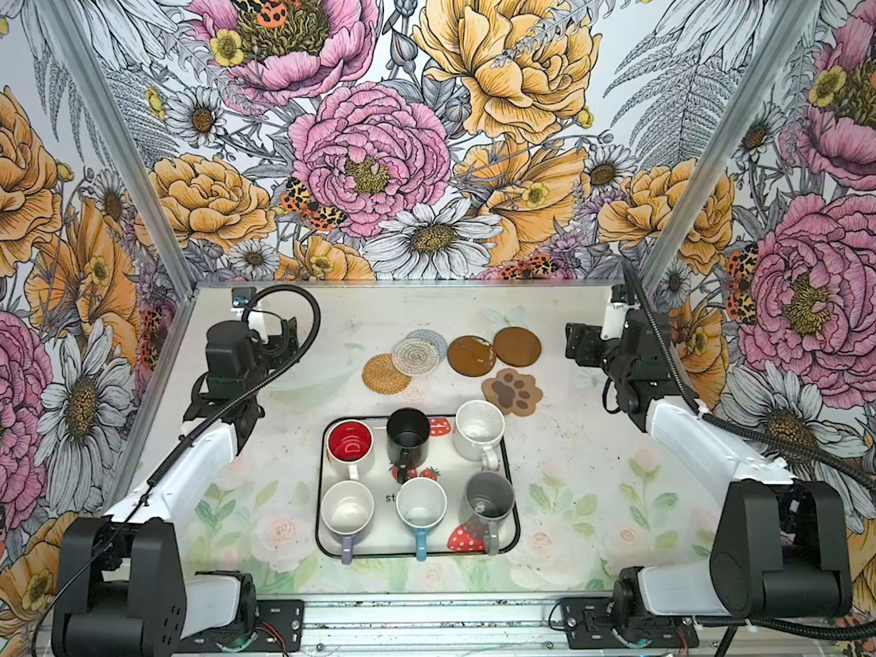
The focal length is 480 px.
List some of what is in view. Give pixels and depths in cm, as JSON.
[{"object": "grey mug", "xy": [489, 495], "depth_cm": 85.2}, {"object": "white mug blue handle", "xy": [421, 505], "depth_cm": 85.8}, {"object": "black mug", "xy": [408, 430], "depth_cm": 92.1}, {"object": "red interior mug", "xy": [350, 441], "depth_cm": 93.2}, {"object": "white mug purple handle", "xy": [348, 507], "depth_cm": 86.0}, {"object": "white tray with strawberries", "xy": [363, 505], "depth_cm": 85.4}]
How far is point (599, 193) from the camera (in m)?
1.09
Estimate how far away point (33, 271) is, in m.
0.75
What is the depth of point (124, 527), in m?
0.43
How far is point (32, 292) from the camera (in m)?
0.75
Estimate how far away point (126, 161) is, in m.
0.98
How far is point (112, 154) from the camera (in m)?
0.96
